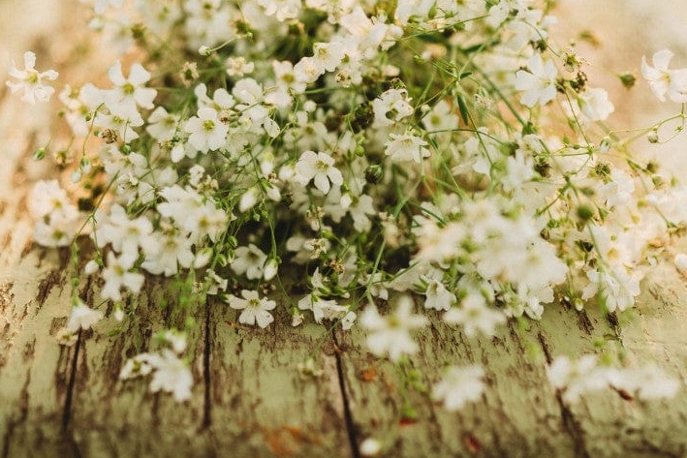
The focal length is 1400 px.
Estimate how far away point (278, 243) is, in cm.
44.2
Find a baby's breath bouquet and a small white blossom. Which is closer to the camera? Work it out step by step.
Baby's breath bouquet: pixel (345, 125), depth ≈ 41.3 cm
Small white blossom: pixel (391, 328), depth ≈ 35.8 cm
Compare the depths: 35.8 < 41.3
Answer: small white blossom
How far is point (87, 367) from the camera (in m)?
0.390
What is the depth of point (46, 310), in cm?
41.4
